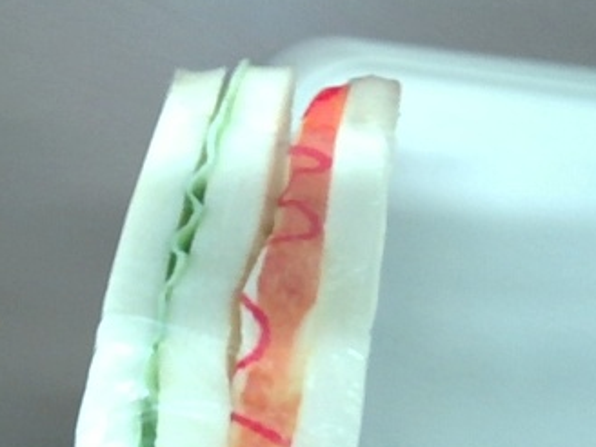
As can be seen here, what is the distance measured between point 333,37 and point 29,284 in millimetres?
151

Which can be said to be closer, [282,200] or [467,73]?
[282,200]

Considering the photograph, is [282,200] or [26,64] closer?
[282,200]

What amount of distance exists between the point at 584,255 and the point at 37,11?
0.723 ft

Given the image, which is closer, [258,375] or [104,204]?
[258,375]

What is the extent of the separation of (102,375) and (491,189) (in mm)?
187

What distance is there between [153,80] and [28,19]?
0.050 metres

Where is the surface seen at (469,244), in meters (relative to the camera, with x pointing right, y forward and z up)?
(0.064, 0.269, -0.008)

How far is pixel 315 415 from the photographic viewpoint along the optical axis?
0.372 ft

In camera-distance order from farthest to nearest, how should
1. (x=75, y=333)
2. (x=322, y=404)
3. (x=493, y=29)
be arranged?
1. (x=75, y=333)
2. (x=493, y=29)
3. (x=322, y=404)

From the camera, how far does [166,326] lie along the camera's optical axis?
0.118m

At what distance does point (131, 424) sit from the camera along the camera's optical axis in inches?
4.40

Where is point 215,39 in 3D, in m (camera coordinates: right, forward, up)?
(-0.030, 0.261, 0.065)

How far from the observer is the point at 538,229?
0.877 ft

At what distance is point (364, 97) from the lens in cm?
14.4

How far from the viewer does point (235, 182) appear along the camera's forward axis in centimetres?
13.1

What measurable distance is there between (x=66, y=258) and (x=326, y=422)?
0.191 meters

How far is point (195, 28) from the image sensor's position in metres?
0.260

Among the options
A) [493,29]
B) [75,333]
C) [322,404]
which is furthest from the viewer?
[75,333]

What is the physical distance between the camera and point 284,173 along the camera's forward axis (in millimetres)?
135

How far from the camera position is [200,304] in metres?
0.120

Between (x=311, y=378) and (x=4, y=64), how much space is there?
20.4 cm

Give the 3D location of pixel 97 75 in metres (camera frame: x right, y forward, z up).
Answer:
(-0.074, 0.264, 0.054)
